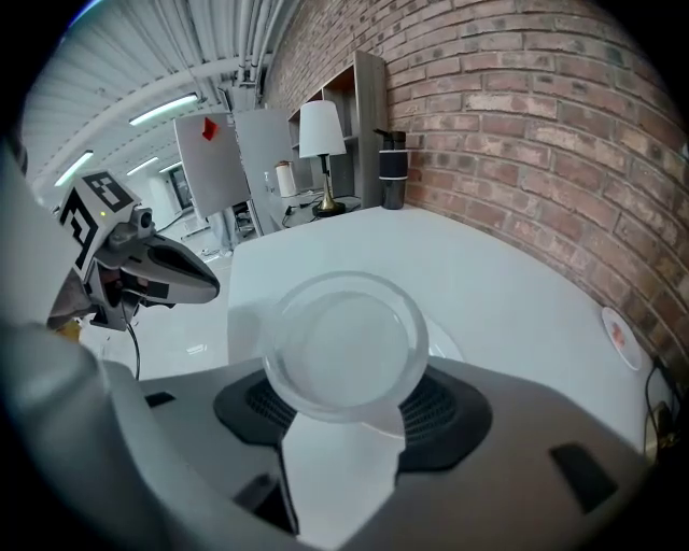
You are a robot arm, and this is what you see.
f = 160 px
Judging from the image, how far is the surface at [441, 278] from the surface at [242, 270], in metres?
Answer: The distance of the surface at [441, 278] from the surface at [242, 270] is about 0.356 m.
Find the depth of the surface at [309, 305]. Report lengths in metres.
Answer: In camera coordinates, the surface at [309, 305] has a depth of 0.075 m.
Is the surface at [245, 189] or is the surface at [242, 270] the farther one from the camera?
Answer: Given the surface at [245, 189] and the surface at [242, 270], the farther one from the lens is the surface at [245, 189].
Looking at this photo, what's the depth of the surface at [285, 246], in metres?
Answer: From the viewpoint of this photo, the surface at [285, 246] is 0.349 m away.
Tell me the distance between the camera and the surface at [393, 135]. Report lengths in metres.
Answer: The estimated depth of the surface at [393, 135] from the camera is 0.378 m.
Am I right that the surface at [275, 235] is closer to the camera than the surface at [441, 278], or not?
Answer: No
